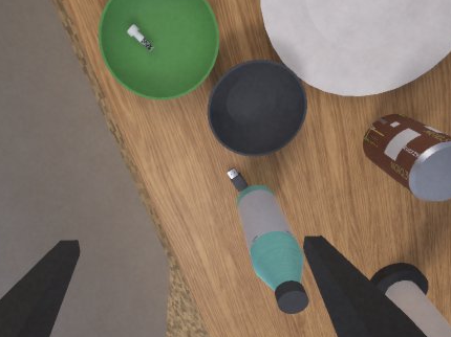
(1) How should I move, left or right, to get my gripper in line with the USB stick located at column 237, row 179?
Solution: Right
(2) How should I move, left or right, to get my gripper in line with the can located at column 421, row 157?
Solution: Right
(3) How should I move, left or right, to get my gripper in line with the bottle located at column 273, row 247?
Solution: Right
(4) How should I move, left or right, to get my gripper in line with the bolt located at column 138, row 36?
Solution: Left
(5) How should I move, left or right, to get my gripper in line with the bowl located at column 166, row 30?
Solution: Left
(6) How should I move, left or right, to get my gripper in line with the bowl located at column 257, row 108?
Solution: Right
